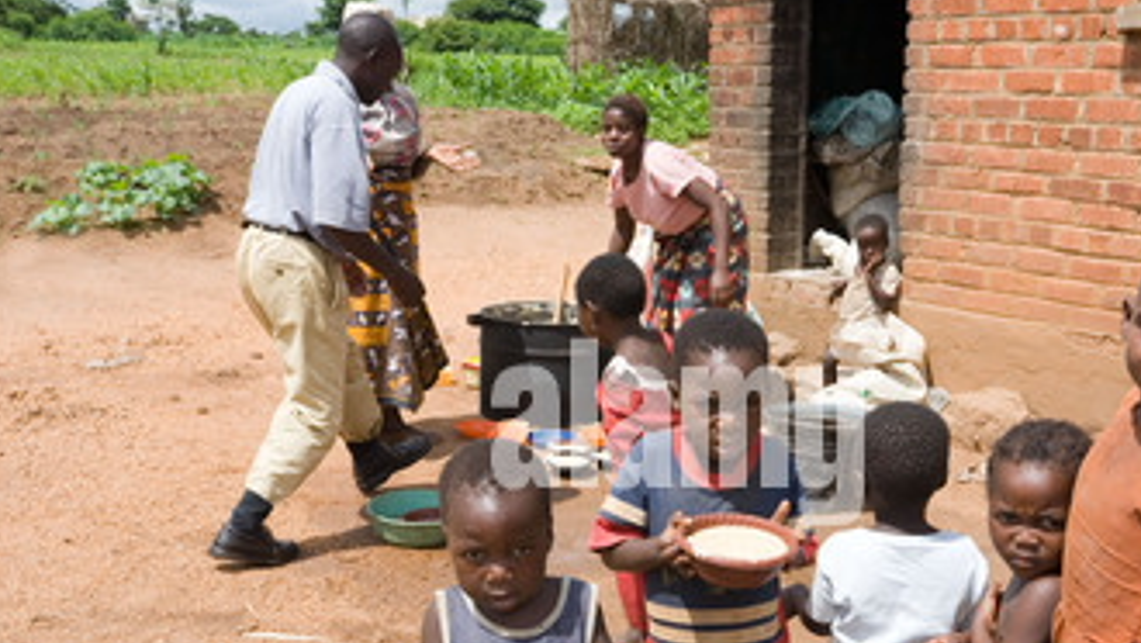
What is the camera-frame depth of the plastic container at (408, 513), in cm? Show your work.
Edge pixels: (363, 516), (440, 516)
Actual size across the line of sight ≈ 32.4 cm
Size in the image = 440 - 363 = 77 px
Focal length ≈ 1200 px
Depth = focal length × actual size / size in the image = 1200 × 32.4 / 77 = 504.9 cm
